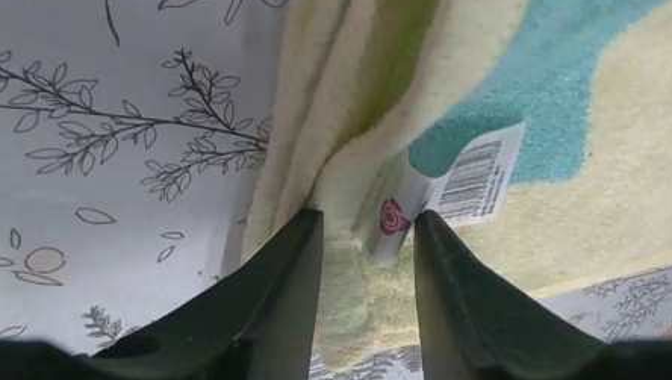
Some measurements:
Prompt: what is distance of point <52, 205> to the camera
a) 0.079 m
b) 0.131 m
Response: b)

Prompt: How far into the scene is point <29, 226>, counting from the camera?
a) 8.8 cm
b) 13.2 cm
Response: b)

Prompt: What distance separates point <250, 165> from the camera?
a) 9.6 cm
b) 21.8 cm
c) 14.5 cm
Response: c)

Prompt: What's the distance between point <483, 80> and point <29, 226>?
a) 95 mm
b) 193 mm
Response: a)

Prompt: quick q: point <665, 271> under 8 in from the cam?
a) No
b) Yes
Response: a)

